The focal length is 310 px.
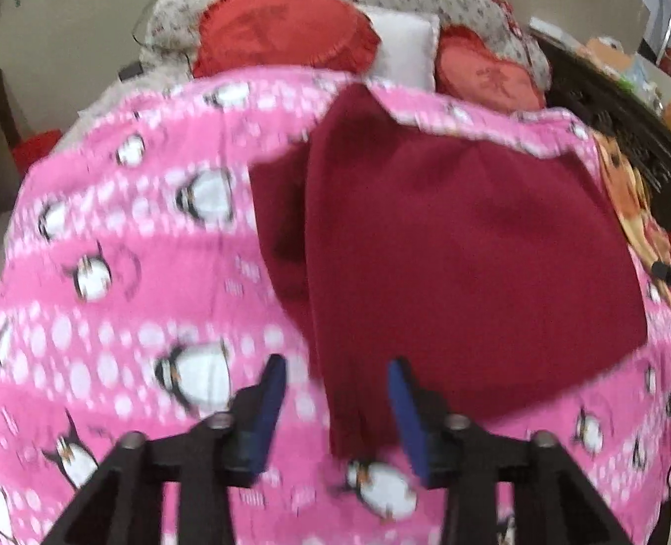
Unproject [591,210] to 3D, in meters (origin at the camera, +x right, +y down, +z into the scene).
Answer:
(0.300, -0.077, 0.258)

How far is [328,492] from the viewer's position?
0.141 m

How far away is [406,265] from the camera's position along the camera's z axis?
7.65 inches

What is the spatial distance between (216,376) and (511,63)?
1.095m

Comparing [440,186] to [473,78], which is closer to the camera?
[440,186]

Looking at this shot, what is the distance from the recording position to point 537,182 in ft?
0.874

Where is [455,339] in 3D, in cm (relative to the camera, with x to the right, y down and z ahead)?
(7.6, 4.2, 18.0)

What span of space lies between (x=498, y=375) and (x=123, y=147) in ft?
1.241

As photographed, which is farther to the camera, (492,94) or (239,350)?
(492,94)

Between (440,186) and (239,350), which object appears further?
(440,186)

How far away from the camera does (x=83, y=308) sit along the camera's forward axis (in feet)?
0.527

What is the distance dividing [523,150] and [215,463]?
42.1cm

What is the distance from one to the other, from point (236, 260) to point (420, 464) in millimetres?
187

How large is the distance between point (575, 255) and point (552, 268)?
46 millimetres

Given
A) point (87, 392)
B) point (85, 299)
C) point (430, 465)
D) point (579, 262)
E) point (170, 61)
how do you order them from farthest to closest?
point (170, 61) → point (579, 262) → point (85, 299) → point (87, 392) → point (430, 465)

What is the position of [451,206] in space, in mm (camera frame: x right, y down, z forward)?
(95, -55, 233)

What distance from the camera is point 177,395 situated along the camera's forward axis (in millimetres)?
158

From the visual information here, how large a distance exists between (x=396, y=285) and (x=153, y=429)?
178 mm

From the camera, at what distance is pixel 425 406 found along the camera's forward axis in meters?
0.082

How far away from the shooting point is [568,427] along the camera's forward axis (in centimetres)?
16.7

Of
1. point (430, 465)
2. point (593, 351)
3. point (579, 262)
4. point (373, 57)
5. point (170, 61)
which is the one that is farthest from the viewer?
point (170, 61)

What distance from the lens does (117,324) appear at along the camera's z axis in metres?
0.166

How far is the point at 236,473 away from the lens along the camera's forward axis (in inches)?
2.38
